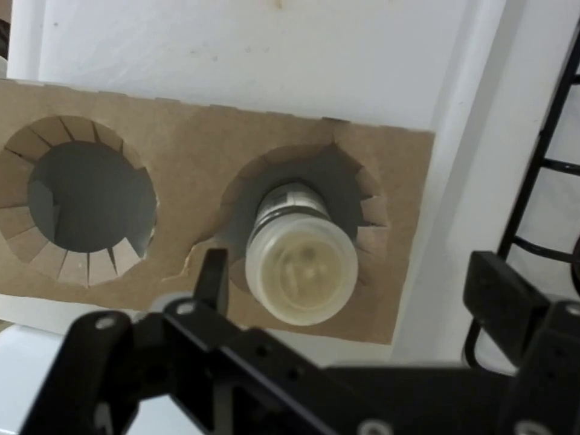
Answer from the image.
The bottle seen at <300, 257> is at a depth of 17.8 centimeters.
The box seen at <185, 187> is at a depth of 20.7 centimeters.
The surface at <451, 73> is at a depth of 27.3 centimeters.
